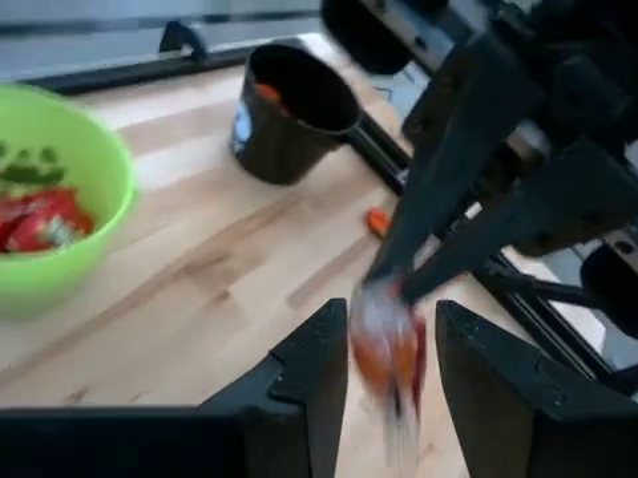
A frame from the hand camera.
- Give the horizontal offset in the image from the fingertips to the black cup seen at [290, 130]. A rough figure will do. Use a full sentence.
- The left/right displacement of the black cup seen at [290, 130] relative to the tool tip is 0.08 metres left.
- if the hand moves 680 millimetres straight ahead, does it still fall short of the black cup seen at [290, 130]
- no
